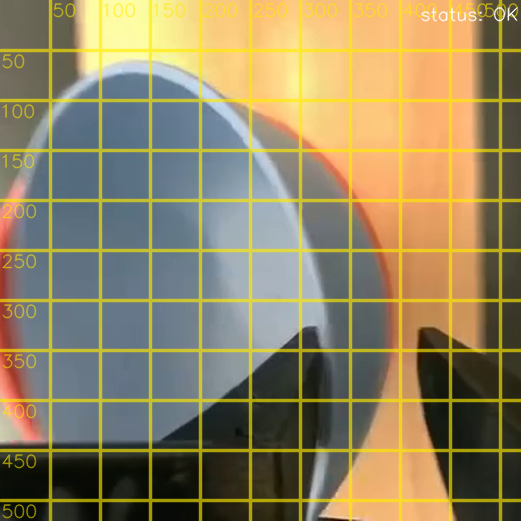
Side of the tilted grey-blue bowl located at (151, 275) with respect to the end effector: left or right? left
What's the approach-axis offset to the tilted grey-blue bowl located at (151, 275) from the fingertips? 0.092m
